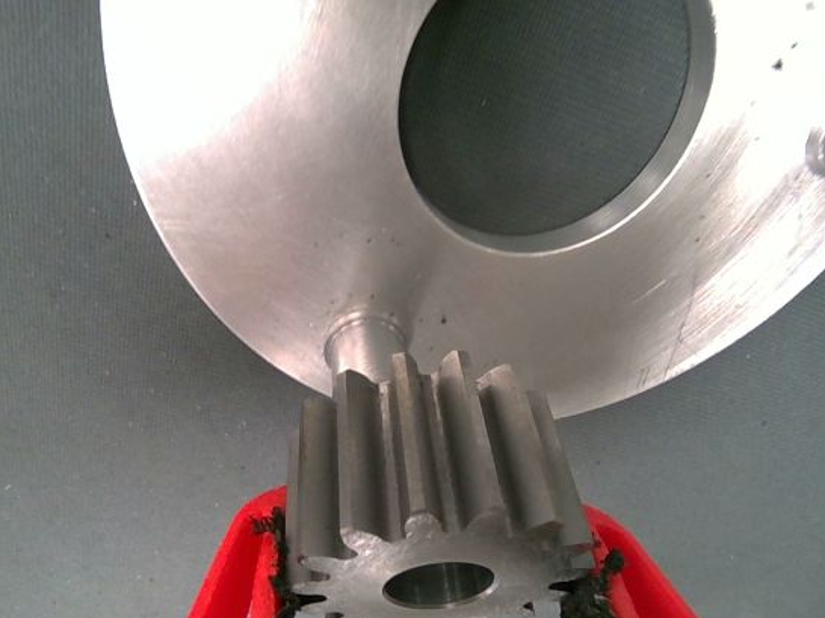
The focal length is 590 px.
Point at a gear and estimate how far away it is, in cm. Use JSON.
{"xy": [437, 517], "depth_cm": 6.7}
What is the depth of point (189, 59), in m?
0.084
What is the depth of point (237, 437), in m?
0.136
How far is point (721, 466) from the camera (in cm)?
15.6
